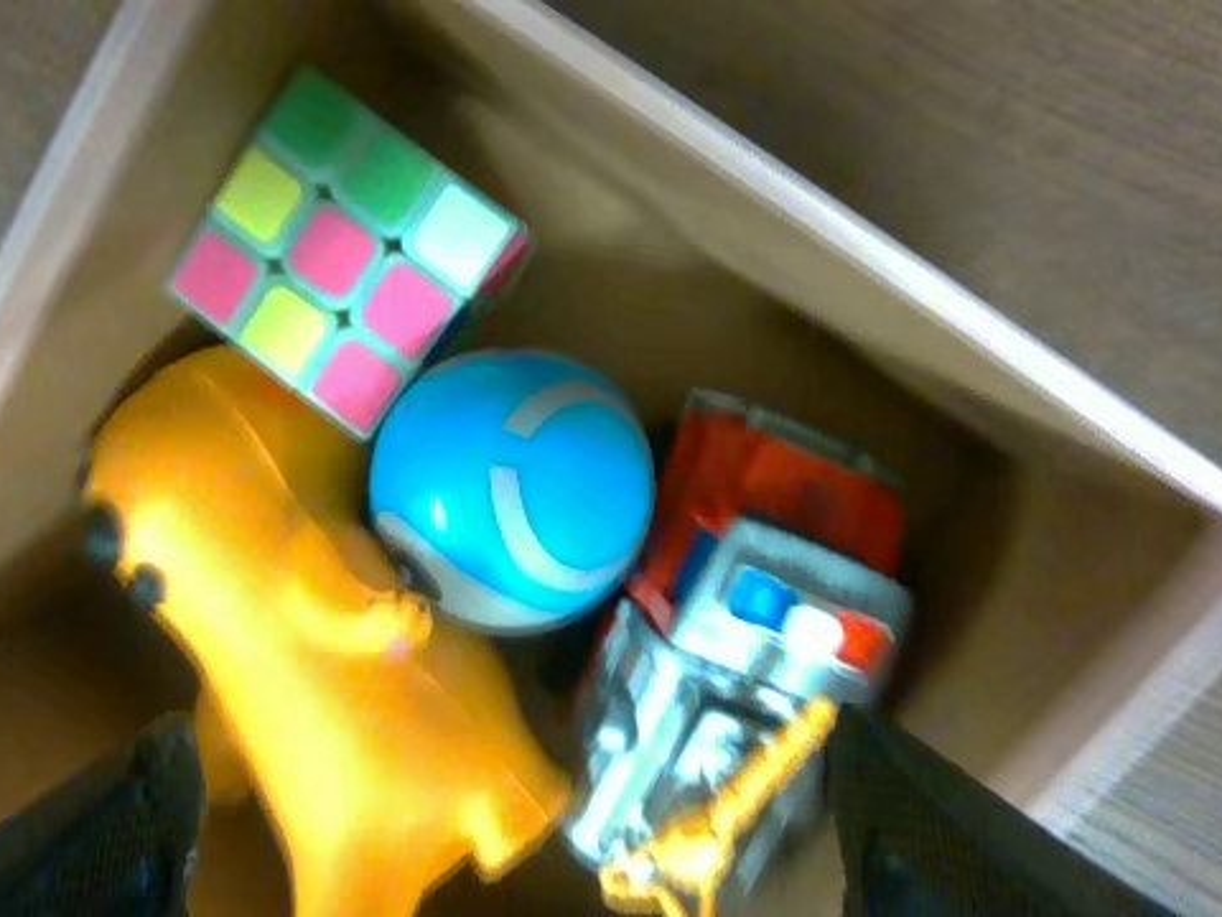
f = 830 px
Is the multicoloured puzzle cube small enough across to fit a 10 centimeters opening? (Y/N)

Y.

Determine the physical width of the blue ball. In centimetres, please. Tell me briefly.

roughly 5.7 centimeters

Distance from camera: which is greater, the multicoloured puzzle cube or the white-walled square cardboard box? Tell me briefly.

Farther: the multicoloured puzzle cube

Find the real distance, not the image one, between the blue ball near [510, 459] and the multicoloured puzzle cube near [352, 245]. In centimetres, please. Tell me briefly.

It's about 5.8 centimeters.

